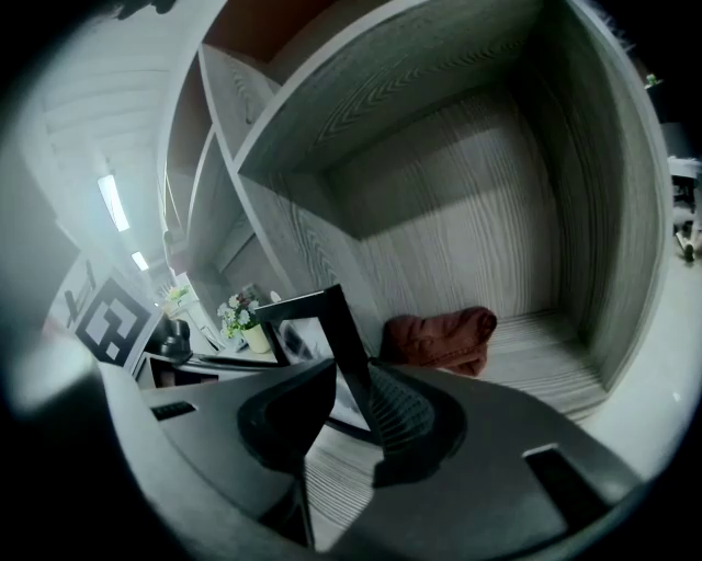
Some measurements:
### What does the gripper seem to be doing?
Handling a picture frame at a shelf

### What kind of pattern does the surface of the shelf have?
Wood grain

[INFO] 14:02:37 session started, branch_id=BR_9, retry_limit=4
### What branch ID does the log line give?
The branch ID in the log line is BR_9.

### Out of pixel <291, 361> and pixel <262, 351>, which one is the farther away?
pixel <262, 351>

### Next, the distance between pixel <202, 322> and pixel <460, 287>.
approximately 3.300 m

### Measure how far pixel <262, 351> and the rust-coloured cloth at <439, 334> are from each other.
approximately 0.454 m

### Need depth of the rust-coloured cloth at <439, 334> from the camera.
approximately 0.183 m

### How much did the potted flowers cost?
Can't tell from the photo

